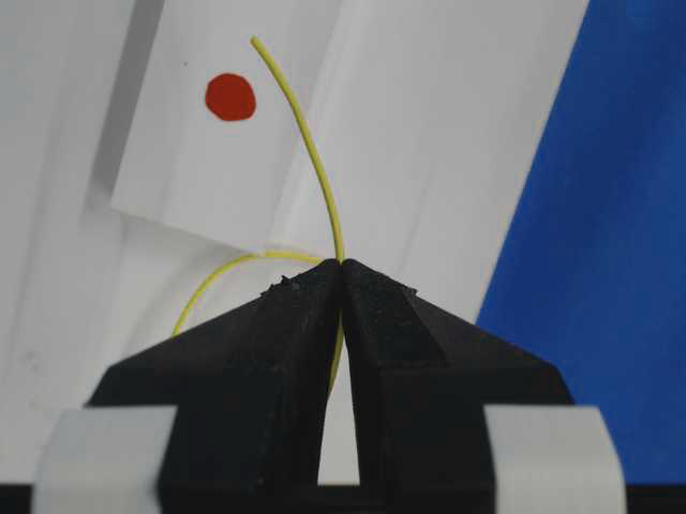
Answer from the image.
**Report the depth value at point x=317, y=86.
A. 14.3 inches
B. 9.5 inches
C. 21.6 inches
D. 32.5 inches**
B

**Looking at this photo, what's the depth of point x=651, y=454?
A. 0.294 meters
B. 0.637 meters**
A

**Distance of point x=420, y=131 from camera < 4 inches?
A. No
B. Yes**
A

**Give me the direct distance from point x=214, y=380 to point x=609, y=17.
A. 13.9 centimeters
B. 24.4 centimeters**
B

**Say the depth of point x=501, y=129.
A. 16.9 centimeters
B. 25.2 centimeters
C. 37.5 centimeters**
B

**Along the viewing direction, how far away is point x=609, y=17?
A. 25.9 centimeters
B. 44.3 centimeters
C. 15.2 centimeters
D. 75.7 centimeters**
A

